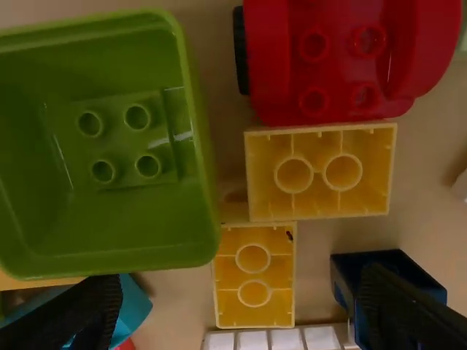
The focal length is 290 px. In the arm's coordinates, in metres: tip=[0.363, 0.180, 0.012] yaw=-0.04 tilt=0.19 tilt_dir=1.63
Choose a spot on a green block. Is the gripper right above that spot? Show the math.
Green block: pixel (44, 183)
Going straight down, the gripper lands at: (241, 259)
Offset right in the picture: about -0.069 m
Offset up in the picture: about 0.031 m
Picture right, in the arm's axes = (cos(yaw), sin(yaw)) = (cos(-0.04), sin(-0.04)) = (0.999, -0.040)
Picture up, in the arm's axes = (-sin(yaw), cos(yaw)) = (0.040, 0.999)
Move = offset right * picture right + offset up * picture up = -0.069 * (0.999, -0.040) + 0.031 * (0.040, 0.999) = (-0.068, 0.034) m
New position = tip + move = (0.363, 0.180) + (-0.068, 0.034) = (0.295, 0.214) m
Length of the move = sqrt((-0.068)^2 + 0.034^2) = 0.076 m
Lined up (within 0.02 m)? 0.076 >= 0.02, so no
